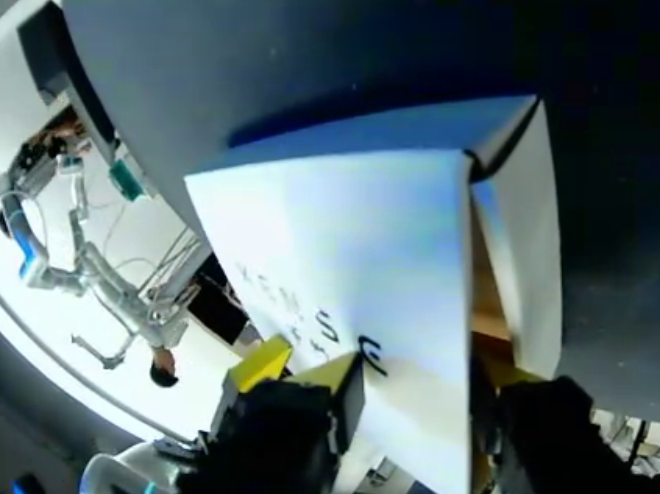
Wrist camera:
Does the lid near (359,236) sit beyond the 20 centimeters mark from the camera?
no
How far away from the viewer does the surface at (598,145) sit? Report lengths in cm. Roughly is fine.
approx. 6 centimeters
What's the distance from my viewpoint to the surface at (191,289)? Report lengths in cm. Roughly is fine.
approx. 183 centimeters
